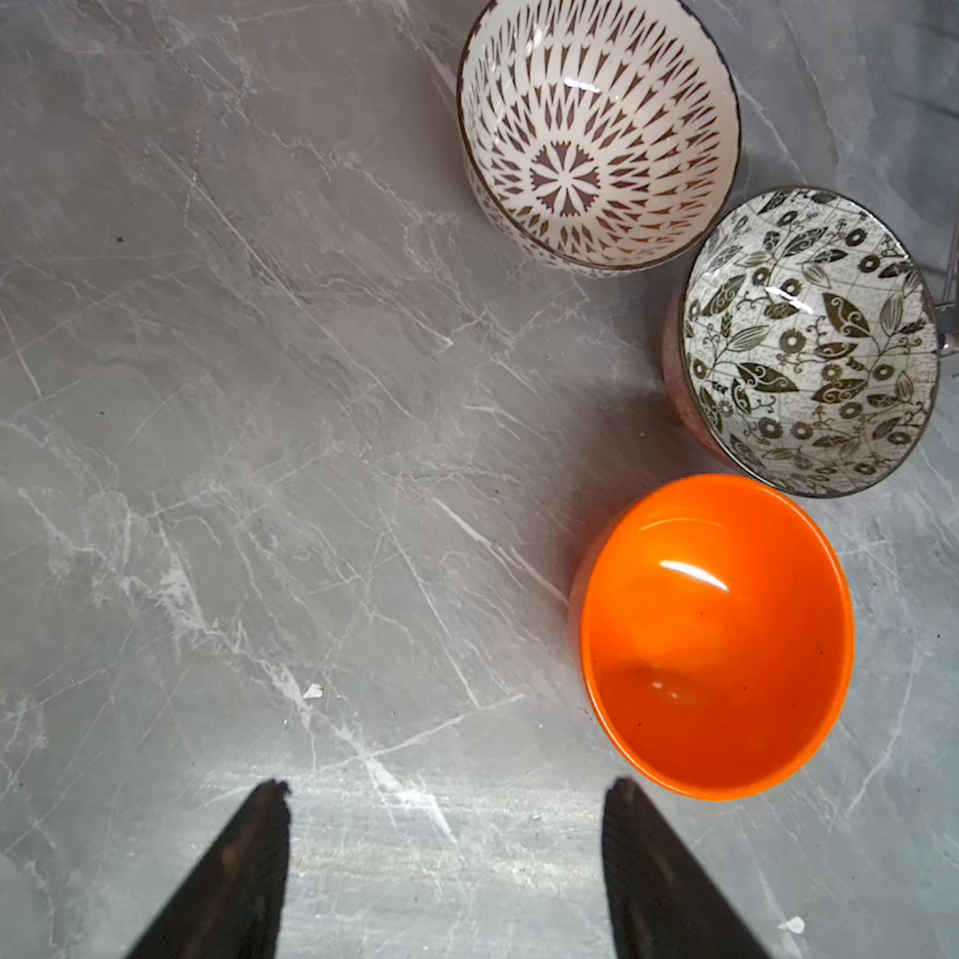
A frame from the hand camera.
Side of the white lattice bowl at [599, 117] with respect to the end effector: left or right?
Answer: For the white lattice bowl at [599, 117], it's right.
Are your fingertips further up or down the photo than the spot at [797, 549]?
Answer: The fingertips are further down in the photo.
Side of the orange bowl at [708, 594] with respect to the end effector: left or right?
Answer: For the orange bowl at [708, 594], it's right.
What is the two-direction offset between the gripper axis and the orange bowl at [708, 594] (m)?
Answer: Move 0.11 m right and 0.08 m down.
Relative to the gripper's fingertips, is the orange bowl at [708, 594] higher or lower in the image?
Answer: In the image, the orange bowl at [708, 594] appears higher than the gripper's fingertips.
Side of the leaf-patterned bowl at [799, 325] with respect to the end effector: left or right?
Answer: For the leaf-patterned bowl at [799, 325], it's right.
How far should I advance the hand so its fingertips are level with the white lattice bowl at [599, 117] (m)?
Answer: 0.25 m forward.
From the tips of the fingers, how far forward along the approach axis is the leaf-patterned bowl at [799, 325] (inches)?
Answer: 9 in more.
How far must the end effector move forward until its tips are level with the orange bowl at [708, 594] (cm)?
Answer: 15 cm from the fingertips.
